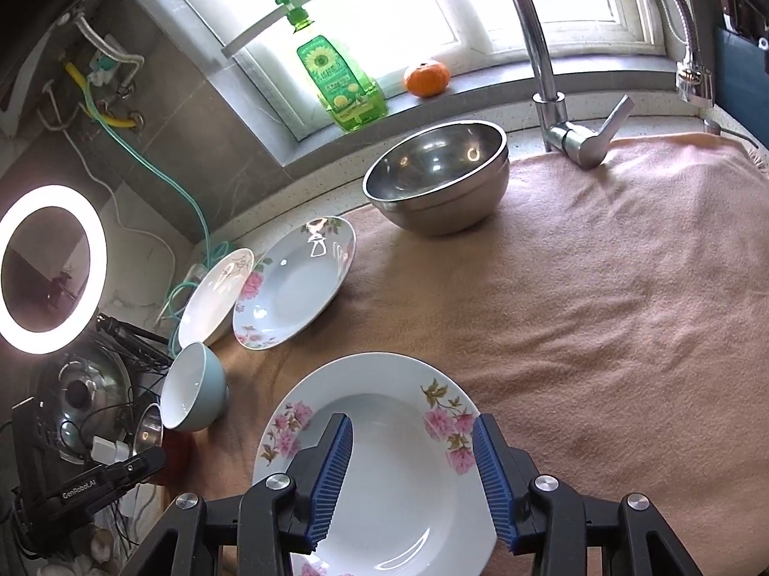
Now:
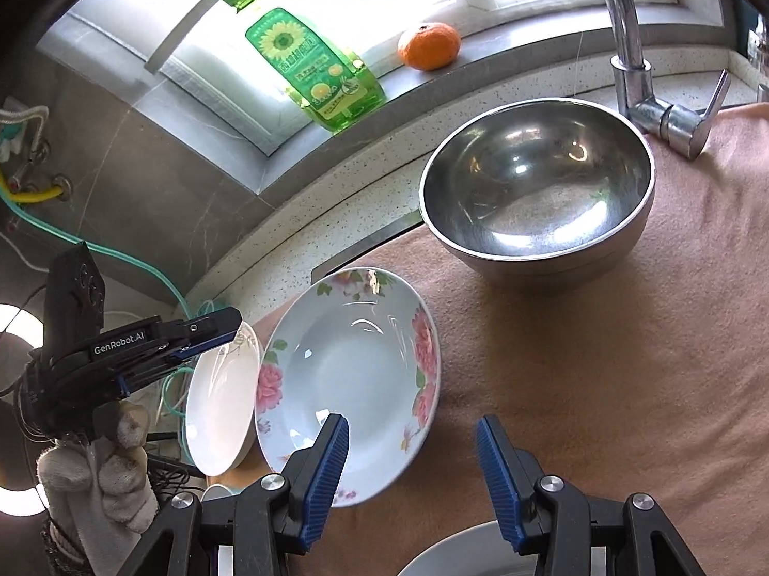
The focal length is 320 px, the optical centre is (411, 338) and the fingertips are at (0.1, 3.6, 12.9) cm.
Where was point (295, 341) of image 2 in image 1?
[278, 260]
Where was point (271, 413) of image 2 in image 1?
[247, 301]
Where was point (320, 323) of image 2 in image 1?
[297, 251]
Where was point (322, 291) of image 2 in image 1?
[303, 230]
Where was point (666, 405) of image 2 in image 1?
[494, 312]
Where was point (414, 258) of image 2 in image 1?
[367, 219]
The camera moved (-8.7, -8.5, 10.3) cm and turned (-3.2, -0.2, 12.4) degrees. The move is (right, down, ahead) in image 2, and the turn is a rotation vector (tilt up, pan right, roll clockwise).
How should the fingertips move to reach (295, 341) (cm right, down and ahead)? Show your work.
Same point in image 1: (278, 260)
Lens distortion: too large to triangulate
Estimated depth ≈ 26.9 cm
Right of the camera ≈ -10.3 cm
Down from the camera ≈ 0.2 cm
From the fingertips = (right, down, depth) − fingertips = (-10.3, 0.2, 26.9) − (0.1, 3.6, 12.9) = (-10.4, -3.4, 14.0) cm
If I closed now, would that point be between the fingertips? no
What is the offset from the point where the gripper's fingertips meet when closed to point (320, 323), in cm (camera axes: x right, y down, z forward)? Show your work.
Same point in image 1: (297, 251)
Lens distortion: too large to triangulate
Estimated depth ≈ 26.5 cm
Right of the camera ≈ -7.7 cm
Down from the camera ≈ -1.3 cm
From the fingertips = (right, down, depth) − fingertips = (-7.7, -1.3, 26.5) − (0.1, 3.6, 12.9) = (-7.8, -4.9, 13.6) cm
If I closed now, would that point be between the fingertips? no
